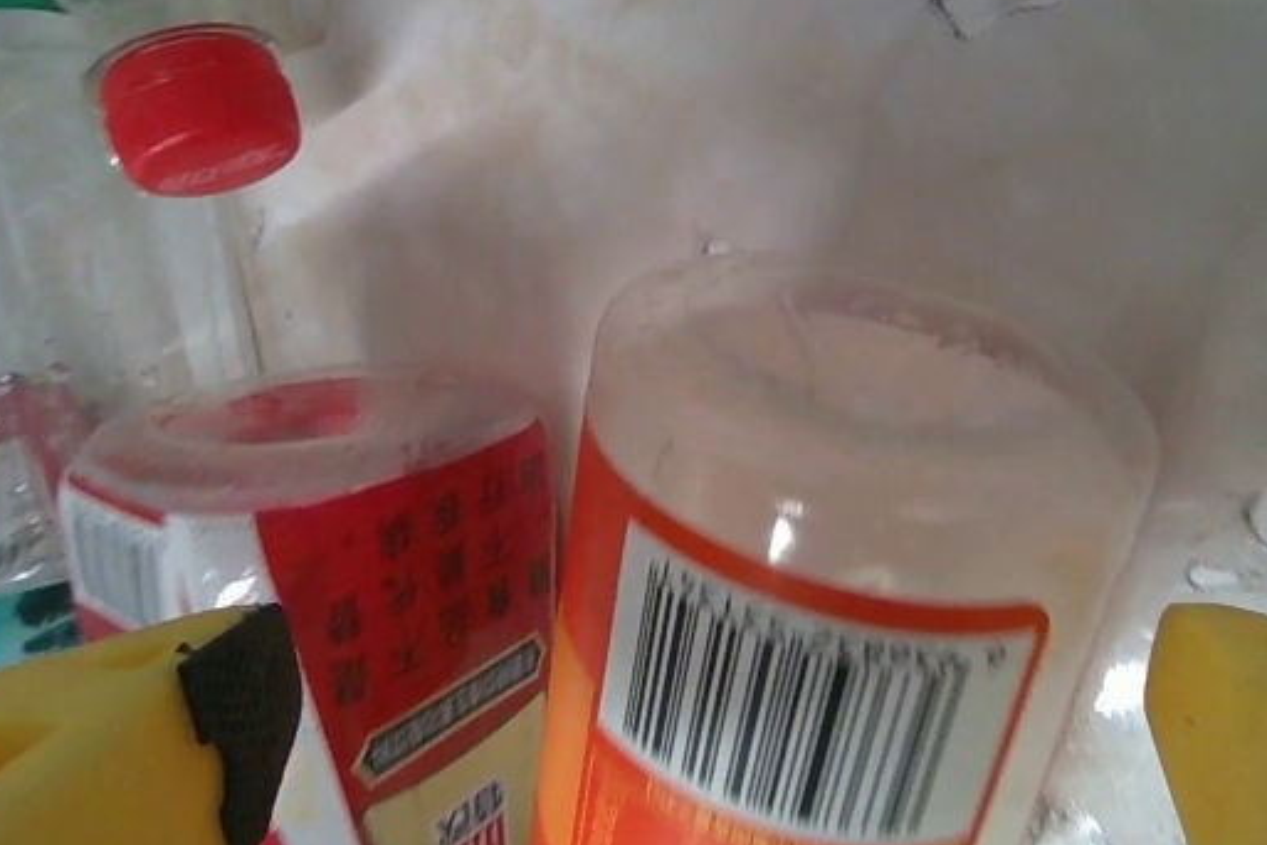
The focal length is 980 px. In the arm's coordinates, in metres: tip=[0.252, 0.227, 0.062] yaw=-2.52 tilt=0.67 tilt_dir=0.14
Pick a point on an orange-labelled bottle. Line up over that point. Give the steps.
Orange-labelled bottle: pixel (840, 549)
Spot straight below the gripper: (723, 654)
Offset right in the picture ≈ 0.014 m
Offset up in the picture ≈ 0.016 m
Picture right, in the arm's axes = (cos(yaw), sin(yaw)) = (cos(-2.52), sin(-2.52)) = (-0.813, -0.582)
Picture up, in the arm's axes = (-sin(yaw), cos(yaw)) = (0.582, -0.813)
Move = offset right * picture right + offset up * picture up = 0.014 * (-0.813, -0.582) + 0.016 * (0.582, -0.813) = (-0.002, -0.021) m
Goal = tip + move = (0.252, 0.227) + (-0.002, -0.021) = (0.250, 0.206) m
Length of the move = sqrt((-0.002)^2 + (-0.021)^2) = 0.021 m
Lined up before moving (within 0.02 m)? 0.021 >= 0.02, so no
